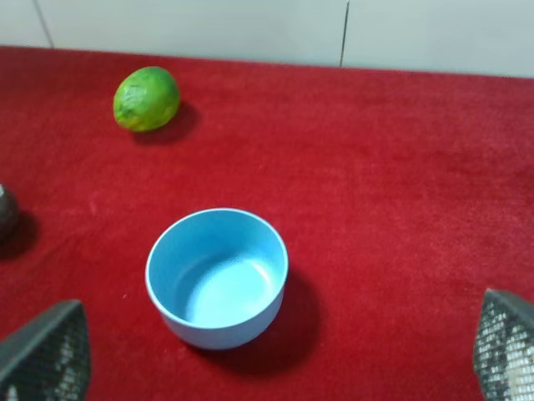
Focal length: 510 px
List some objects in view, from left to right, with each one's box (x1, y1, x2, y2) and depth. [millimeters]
dark round fruit: [0, 184, 18, 241], 485 mm
green lime: [113, 66, 180, 132], 568 mm
light blue bowl: [145, 208, 288, 349], 462 mm

